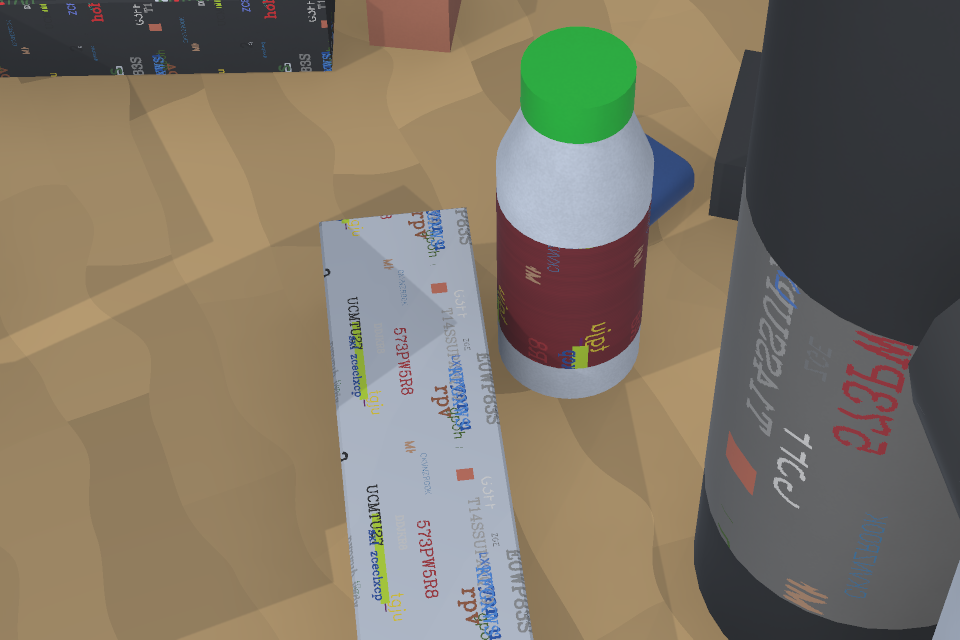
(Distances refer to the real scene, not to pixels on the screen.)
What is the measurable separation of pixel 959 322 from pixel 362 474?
0.678 feet

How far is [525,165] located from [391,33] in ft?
0.554

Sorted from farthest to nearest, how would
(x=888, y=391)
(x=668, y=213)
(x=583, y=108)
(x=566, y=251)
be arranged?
(x=668, y=213) > (x=566, y=251) > (x=583, y=108) > (x=888, y=391)

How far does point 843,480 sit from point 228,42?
29.9 centimetres

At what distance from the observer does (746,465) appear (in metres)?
0.473

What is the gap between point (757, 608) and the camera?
0.509 meters

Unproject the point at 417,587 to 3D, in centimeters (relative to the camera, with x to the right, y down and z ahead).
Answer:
(-1.6, 6.9, 50.2)

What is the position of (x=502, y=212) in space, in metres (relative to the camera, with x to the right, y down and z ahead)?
(0.006, -0.029, 0.538)

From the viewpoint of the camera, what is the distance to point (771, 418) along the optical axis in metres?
0.450

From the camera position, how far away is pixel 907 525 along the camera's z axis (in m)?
0.452

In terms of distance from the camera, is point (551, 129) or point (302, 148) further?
point (302, 148)

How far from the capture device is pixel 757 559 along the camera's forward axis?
0.493 meters

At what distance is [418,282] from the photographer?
0.564 m

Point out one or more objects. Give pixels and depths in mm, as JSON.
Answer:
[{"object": "bottle", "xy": [573, 217], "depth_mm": 520}]

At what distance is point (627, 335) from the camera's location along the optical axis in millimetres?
572

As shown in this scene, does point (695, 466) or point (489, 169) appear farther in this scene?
point (489, 169)

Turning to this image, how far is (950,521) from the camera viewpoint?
0.451 meters

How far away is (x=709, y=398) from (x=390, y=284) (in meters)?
0.102
